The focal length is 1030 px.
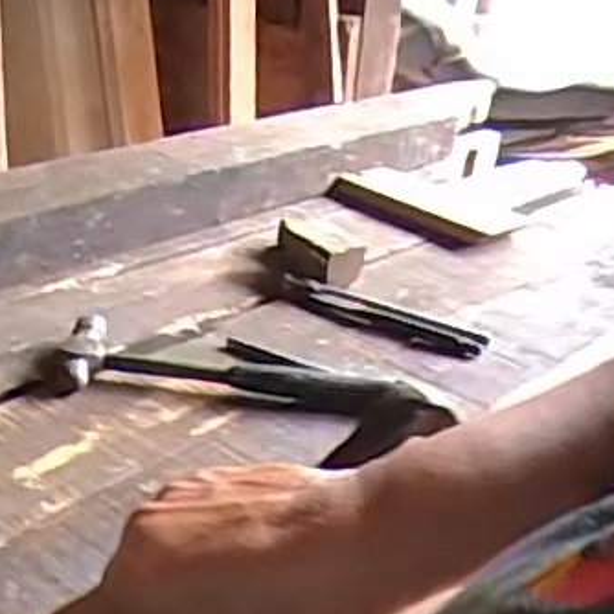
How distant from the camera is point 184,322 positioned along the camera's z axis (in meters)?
1.011

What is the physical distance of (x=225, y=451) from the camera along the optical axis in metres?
0.826

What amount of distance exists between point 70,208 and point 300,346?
0.281m

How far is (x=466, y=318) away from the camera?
43.31 inches

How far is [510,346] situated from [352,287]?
0.581ft

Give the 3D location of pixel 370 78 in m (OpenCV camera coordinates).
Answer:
(0.111, -0.402, 1.819)

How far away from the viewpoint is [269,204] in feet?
4.254

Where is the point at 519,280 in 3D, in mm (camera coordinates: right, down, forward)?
(247, -31, 1225)

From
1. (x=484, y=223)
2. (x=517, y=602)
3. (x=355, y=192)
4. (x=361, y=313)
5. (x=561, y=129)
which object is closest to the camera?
(x=517, y=602)

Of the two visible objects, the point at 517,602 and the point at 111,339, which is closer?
the point at 517,602

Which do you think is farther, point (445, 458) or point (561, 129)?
point (561, 129)

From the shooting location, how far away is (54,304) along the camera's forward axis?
0.997 meters

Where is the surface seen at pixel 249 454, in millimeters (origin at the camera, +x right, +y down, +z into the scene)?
(-47, 118, 828)

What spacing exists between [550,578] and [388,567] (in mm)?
103

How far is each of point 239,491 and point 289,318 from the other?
0.665 meters

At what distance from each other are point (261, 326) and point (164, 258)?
17.8 cm

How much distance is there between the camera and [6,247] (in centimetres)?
99.2

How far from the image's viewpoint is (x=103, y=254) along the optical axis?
1.087m

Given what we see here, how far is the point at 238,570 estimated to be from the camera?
0.348 m

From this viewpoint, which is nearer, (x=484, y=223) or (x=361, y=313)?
(x=361, y=313)

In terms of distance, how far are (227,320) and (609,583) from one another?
0.797m

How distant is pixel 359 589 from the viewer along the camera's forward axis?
34.8cm

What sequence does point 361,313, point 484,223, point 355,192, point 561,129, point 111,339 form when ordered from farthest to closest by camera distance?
point 561,129 → point 484,223 → point 355,192 → point 361,313 → point 111,339
